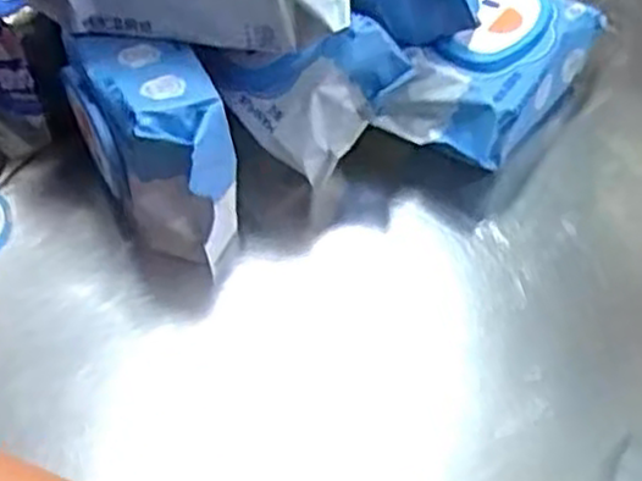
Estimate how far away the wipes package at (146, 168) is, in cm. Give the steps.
Endpoints: (106, 37), (213, 275)
Actual span ≈ 16.8 cm
Span in the image = √((213 - 106)² + (275 - 37)²) = 261 px
Focal length ≈ 900 px
Distance = focal length · actual span / span in the image = 900 · 16.8 / 261 = 57.9 cm
